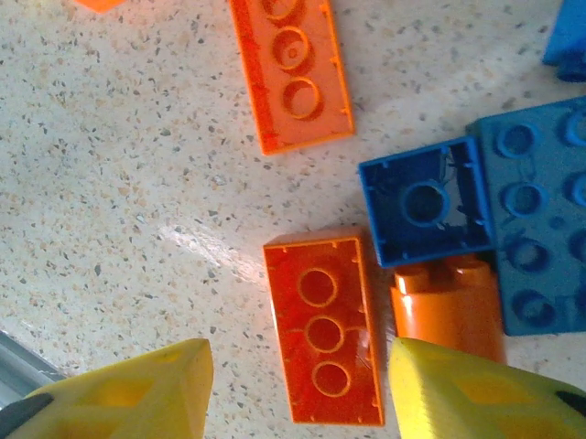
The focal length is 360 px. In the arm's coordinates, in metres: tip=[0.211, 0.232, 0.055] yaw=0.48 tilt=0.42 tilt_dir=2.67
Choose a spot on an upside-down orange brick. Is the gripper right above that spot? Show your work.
Upside-down orange brick: pixel (325, 330)
Where the gripper would land: (319, 317)
Offset right in the picture ≈ 0.002 m
Offset up in the picture ≈ -0.005 m
Picture right, in the arm's axes = (cos(yaw), sin(yaw)) = (cos(0.48), sin(0.48)) = (0.887, 0.462)
Picture up, in the arm's axes = (-sin(yaw), cos(yaw)) = (-0.462, 0.887)
Move = offset right × picture right + offset up × picture up = 0.002 × (0.887, 0.462) + (-0.005) × (-0.462, 0.887) = (0.004, -0.004) m
Goal = tip + move = (0.211, 0.232) + (0.004, -0.004) = (0.215, 0.228) m
Length of the move = √(0.004² + (-0.004)²) = 0.006 m
Lined up (within 0.02 m)? 0.006 < 0.02, so yes
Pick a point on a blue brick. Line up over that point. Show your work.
Blue brick: pixel (426, 202)
Where the gripper would land: (319, 317)
Offset right in the picture ≈ 0.032 m
Offset up in the picture ≈ 0.038 m
Picture right, in the arm's axes = (cos(yaw), sin(yaw)) = (cos(0.48), sin(0.48)) = (0.887, 0.462)
Picture up, in the arm's axes = (-sin(yaw), cos(yaw)) = (-0.462, 0.887)
Move = offset right × picture right + offset up × picture up = 0.032 × (0.887, 0.462) + 0.038 × (-0.462, 0.887) = (0.011, 0.048) m
Goal = tip + move = (0.211, 0.232) + (0.011, 0.048) = (0.222, 0.280) m
Length of the move = √(0.011² + 0.048²) = 0.049 m
Already lined up (within 0.02 m)? 0.049 ≥ 0.02, so no
